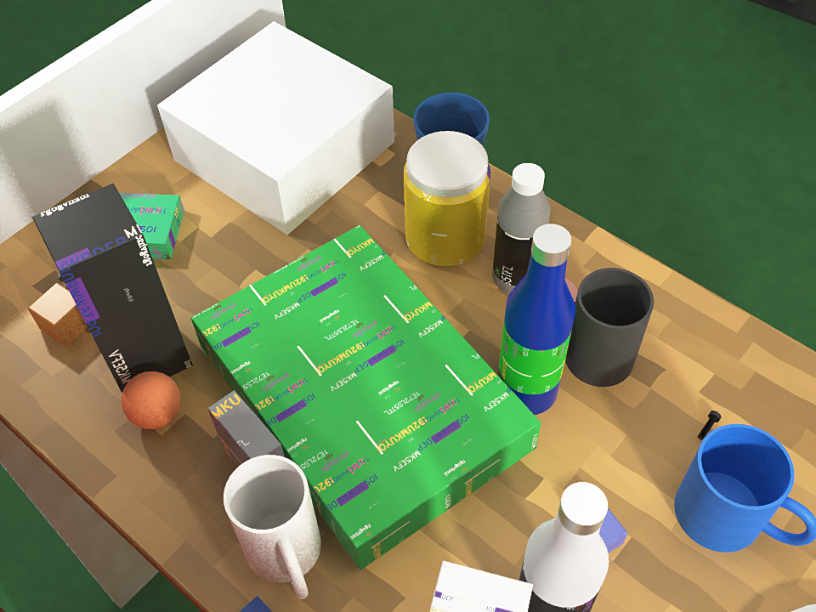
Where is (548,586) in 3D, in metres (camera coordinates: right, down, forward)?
(0.100, 0.200, 0.672)

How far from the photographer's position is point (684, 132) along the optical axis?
2435 millimetres

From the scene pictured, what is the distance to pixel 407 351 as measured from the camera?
2.941 feet

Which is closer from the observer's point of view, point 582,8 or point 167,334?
point 167,334

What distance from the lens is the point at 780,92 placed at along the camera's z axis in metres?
2.52

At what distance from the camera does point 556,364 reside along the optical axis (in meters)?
0.85

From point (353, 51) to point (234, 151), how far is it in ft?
5.67

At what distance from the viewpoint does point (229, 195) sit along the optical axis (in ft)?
3.56

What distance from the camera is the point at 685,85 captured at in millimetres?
2538

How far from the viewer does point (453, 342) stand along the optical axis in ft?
2.96

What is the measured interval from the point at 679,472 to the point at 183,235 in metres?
0.58

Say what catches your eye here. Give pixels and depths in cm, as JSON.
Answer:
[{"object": "bottle", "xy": [539, 322], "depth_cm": 79.4}, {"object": "box", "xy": [115, 284], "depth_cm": 81.0}]

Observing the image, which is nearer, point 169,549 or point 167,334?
point 169,549

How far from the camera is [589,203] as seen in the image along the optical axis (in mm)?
2298

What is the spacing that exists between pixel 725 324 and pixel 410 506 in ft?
1.29

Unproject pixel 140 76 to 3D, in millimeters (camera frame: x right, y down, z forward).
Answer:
(-306, -263, 1081)

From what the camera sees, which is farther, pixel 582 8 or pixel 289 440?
pixel 582 8

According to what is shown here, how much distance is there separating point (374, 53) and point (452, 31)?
23.9cm
